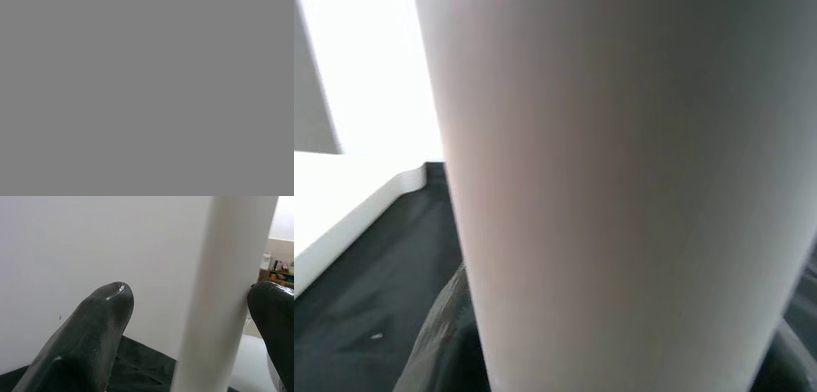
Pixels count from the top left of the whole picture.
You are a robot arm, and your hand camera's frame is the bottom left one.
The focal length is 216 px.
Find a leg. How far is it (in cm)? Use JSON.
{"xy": [227, 281], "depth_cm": 9.4}
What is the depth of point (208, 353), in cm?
9.8
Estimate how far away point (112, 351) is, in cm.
7.4
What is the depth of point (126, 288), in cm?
9.4
